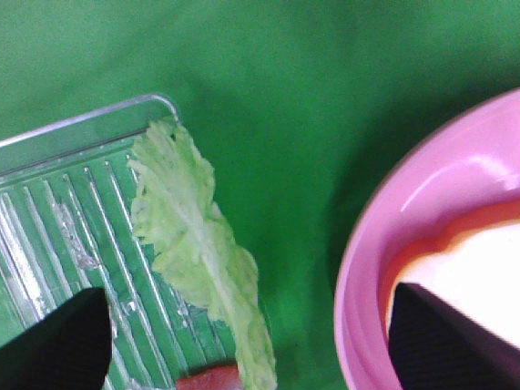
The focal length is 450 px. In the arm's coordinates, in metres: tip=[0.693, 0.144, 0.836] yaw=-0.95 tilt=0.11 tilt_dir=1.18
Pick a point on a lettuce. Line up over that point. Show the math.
Lettuce: at (164, 181)
Where the gripper would land: (257, 206)
Offset right in the image ≈ -0.035 m
Offset up in the image ≈ 0.024 m
Image right, in the arm's axes = (cos(yaw), sin(yaw)) = (cos(-0.95), sin(-0.95)) = (0.582, -0.813)
Image up, in the arm's axes = (-sin(yaw), cos(yaw)) = (0.813, 0.582)
Move = offset right × image right + offset up × image up = -0.035 × (0.582, -0.813) + 0.024 × (0.813, 0.582) = (-0.001, 0.042) m
Goal = tip + move = (0.693, 0.144) + (-0.001, 0.042) = (0.692, 0.186) m
Length of the move = √((-0.001)² + 0.042²) = 0.042 m
Lined up before the move (within 0.02 m)? 0.042 ≥ 0.02, so no
